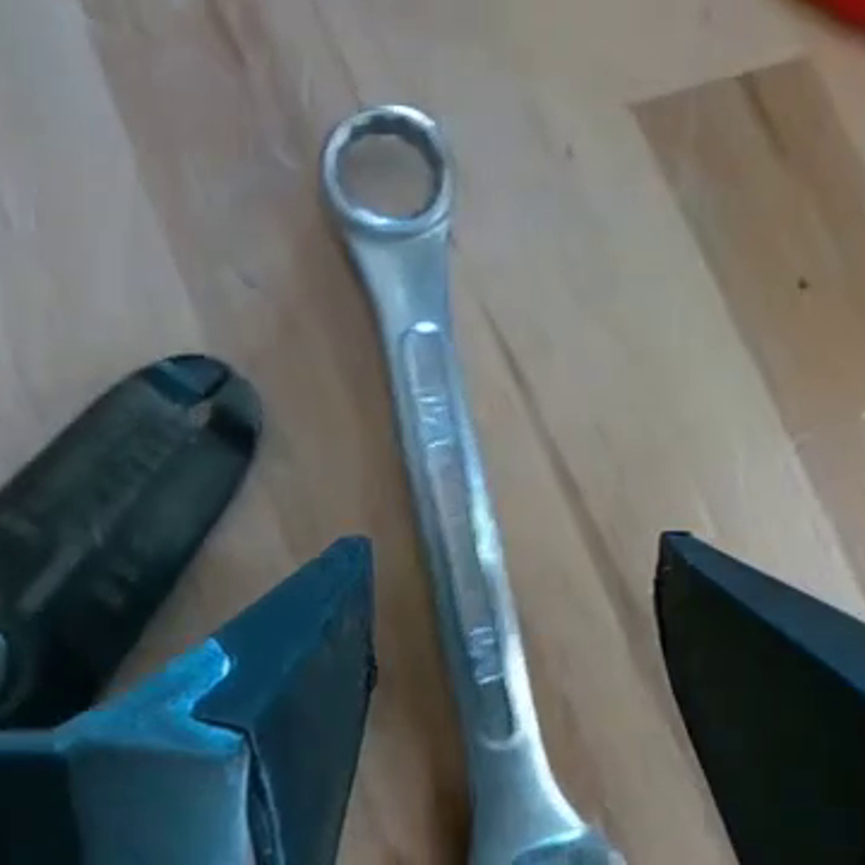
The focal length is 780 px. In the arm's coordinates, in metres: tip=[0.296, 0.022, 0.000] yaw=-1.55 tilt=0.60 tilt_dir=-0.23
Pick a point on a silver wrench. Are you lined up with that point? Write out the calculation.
Silver wrench: at (433, 412)
Spot straight below the gripper: (508, 570)
Error right in the picture: about -0.012 m
Error up in the picture: about 0.024 m
Picture right, in the arm's axes = (cos(yaw), sin(yaw)) = (cos(-1.55), sin(-1.55)) = (0.021, -1.000)
Picture up, in the arm's axes = (-sin(yaw), cos(yaw)) = (1.000, 0.021)
Move = error right * picture right + error up * picture up = -0.012 * (0.021, -1.000) + 0.024 * (1.000, 0.021) = (0.024, 0.013) m
Goal = tip + move = (0.296, 0.022) + (0.024, 0.013) = (0.320, 0.035) m
Length of the move = sqrt(0.024^2 + 0.013^2) = 0.027 m
Lined up (within 0.02 m)? 0.027 >= 0.02, so no
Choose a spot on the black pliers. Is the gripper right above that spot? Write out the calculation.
Black pliers: at (27, 589)
Spot straight below the gripper: (508, 570)
Error right in the picture: about -0.066 m
Error up in the picture: about -0.004 m
Picture right, in the arm's axes = (cos(yaw), sin(yaw)) = (cos(-1.55), sin(-1.55)) = (0.021, -1.000)
Picture up, in the arm's axes = (-sin(yaw), cos(yaw)) = (1.000, 0.021)
Move = error right * picture right + error up * picture up = -0.066 * (0.021, -1.000) + (-0.004) * (1.000, 0.021) = (-0.005, 0.066) m
Goal = tip + move = (0.296, 0.022) + (-0.005, 0.066) = (0.291, 0.088) m
Length of the move = sqrt((-0.005)^2 + 0.066^2) = 0.066 m
Lined up (within 0.02 m)? 0.066 >= 0.02, so no
